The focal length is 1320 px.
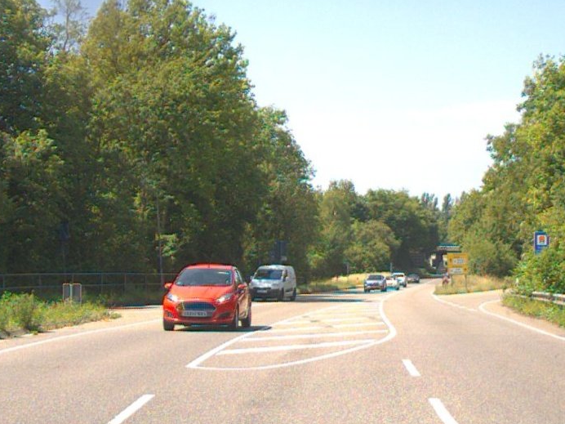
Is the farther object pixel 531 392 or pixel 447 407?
pixel 531 392

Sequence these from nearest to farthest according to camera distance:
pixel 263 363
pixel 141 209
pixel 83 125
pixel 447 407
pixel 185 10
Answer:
pixel 447 407 < pixel 263 363 < pixel 83 125 < pixel 141 209 < pixel 185 10

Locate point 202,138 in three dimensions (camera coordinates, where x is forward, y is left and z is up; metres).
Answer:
(72.39, 4.34, 3.84)

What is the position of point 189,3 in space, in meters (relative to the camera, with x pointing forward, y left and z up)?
(73.59, 5.12, 10.99)

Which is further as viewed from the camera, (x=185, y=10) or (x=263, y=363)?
(x=185, y=10)

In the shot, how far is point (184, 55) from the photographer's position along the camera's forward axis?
7184 cm

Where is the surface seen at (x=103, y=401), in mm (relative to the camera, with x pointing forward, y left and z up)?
(14129, 1915, -1929)

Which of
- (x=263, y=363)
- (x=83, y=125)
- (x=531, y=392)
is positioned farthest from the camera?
(x=83, y=125)

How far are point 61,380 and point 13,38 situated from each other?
1698 inches

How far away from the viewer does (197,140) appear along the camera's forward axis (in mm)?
74313

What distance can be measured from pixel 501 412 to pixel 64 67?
156 ft

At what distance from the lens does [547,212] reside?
186 feet

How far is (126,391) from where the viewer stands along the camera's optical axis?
15268mm

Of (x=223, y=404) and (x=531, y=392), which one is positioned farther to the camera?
(x=531, y=392)

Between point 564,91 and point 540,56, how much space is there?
2.86 m

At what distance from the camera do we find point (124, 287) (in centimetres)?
6455

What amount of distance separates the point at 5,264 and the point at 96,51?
68.3ft

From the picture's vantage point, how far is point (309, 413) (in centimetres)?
1334

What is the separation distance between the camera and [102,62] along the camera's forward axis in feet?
233

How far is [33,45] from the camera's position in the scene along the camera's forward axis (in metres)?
59.1

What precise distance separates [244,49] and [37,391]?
6228 centimetres

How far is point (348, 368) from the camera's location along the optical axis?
741 inches

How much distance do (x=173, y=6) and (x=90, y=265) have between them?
16798 mm
